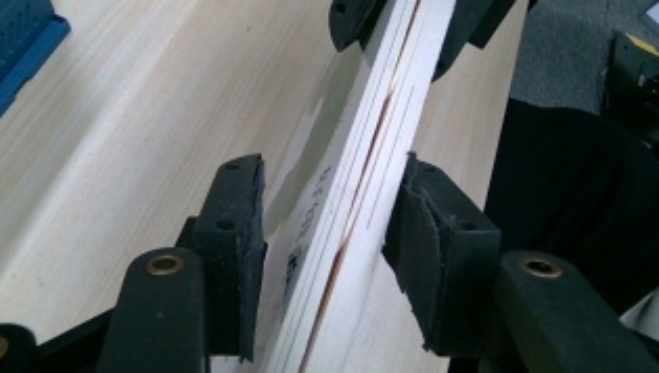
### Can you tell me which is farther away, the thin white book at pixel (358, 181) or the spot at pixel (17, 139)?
spot at pixel (17, 139)

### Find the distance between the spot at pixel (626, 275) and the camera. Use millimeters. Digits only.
310

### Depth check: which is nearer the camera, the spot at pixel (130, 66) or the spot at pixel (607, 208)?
spot at pixel (130, 66)

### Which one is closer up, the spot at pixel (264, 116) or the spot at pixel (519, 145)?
spot at pixel (264, 116)

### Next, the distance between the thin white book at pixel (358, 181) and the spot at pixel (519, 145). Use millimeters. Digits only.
288

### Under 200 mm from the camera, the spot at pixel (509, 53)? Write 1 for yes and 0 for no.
0

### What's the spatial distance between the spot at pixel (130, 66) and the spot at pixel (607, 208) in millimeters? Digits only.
314

